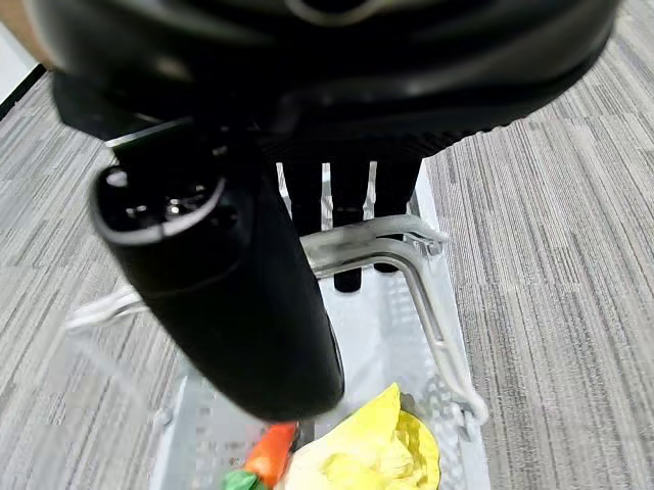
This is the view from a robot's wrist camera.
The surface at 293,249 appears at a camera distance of 0.071 meters.
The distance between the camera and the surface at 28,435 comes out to 0.689 meters.
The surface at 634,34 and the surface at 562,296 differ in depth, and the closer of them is the surface at 562,296.
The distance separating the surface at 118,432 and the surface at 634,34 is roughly 1.850 meters.
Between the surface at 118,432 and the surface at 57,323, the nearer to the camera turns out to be the surface at 118,432.
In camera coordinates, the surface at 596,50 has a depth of 0.051 meters.
